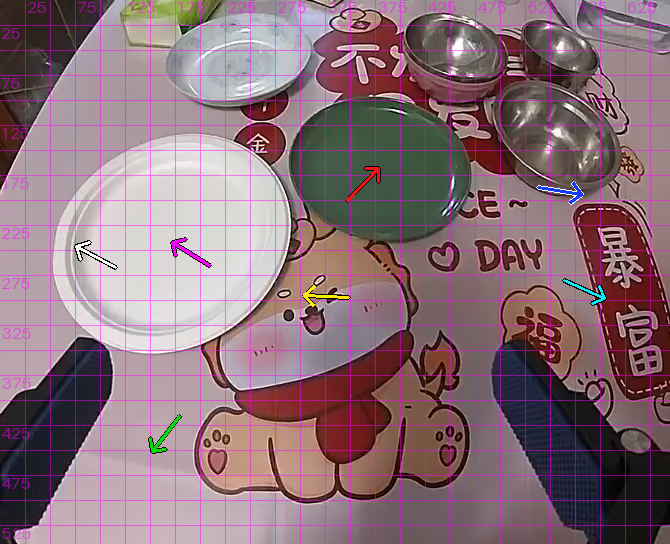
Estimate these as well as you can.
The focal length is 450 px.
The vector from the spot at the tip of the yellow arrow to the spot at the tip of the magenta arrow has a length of thirteen centimetres.
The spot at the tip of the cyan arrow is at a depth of thirty-nine centimetres.
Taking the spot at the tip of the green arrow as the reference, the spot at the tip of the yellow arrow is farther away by six centimetres.
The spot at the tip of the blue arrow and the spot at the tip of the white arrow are fifty-three centimetres apart.
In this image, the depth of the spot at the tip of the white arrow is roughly thirty-nine centimetres.
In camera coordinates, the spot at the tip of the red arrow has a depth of forty-four centimetres.
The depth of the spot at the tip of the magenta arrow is forty centimetres.
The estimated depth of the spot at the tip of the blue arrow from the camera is forty-four centimetres.
